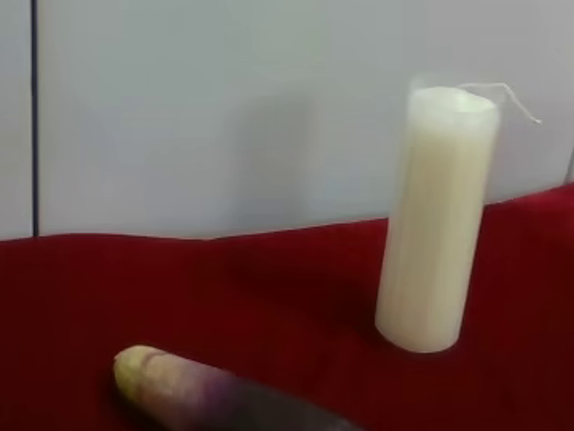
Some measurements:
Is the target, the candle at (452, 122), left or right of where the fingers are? My answer: right.
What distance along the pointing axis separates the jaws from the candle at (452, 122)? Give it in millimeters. It's 339 mm.
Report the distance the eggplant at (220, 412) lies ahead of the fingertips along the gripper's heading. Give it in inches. Something like 9.9 in.
